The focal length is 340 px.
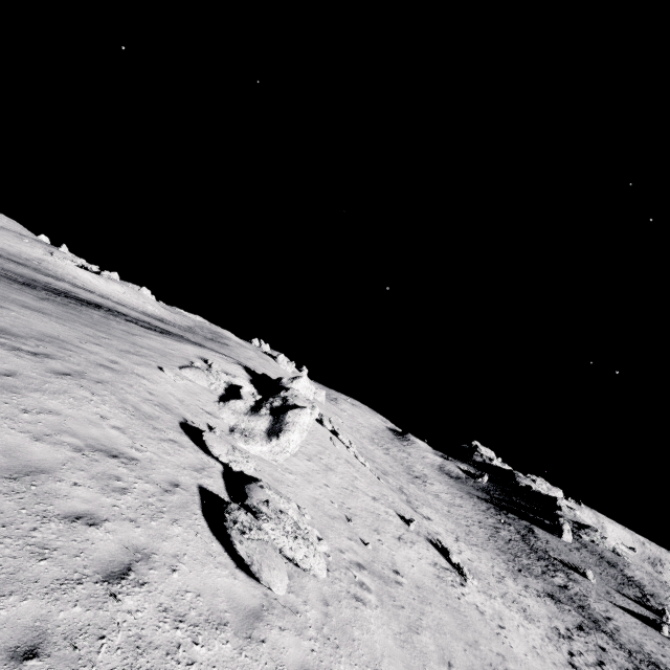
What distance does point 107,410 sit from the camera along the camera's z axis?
809cm

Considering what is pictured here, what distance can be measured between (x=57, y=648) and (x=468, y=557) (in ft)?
98.6

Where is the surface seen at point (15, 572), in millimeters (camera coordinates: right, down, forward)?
(-3535, 2621, 3703)

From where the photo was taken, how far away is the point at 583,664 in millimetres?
18031

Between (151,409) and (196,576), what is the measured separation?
5.68m

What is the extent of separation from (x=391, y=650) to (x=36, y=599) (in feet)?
24.5

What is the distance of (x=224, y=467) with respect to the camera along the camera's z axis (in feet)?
32.0

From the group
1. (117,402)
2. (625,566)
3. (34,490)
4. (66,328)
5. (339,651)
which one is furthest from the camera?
(625,566)

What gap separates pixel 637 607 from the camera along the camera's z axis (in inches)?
1686

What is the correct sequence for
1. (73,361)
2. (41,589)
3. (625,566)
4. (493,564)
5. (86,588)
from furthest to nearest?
(625,566)
(493,564)
(73,361)
(86,588)
(41,589)

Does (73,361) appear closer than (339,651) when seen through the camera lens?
No

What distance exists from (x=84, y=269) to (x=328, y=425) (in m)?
40.9

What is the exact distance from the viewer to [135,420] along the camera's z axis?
341 inches

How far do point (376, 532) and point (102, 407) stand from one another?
12550 mm

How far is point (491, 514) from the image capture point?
2322 inches

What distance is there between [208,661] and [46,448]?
13.9ft

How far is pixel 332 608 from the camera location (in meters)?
7.39

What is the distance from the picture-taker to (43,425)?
20.1 ft

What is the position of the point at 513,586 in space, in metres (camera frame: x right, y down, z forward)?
(13.97, 19.71, 26.22)

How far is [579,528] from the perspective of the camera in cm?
6725

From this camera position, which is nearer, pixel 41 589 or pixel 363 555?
pixel 41 589

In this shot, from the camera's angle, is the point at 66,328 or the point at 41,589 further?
the point at 66,328

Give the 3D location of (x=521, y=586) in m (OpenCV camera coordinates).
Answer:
(15.81, 21.30, 28.34)
